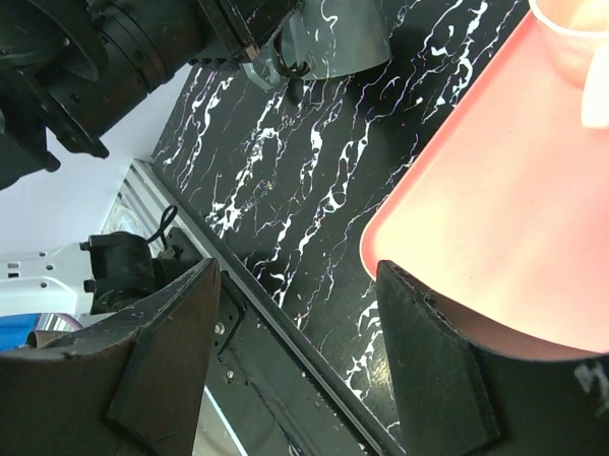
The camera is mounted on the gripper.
Operator: To hold on to the white mug handle with a single half-width crop, which side should I cut away, right or left?
Robot: Left.
Operator: To slide the white mug handle toward the centre of the photo, which side of it should I push, right or left?
Robot: Right.
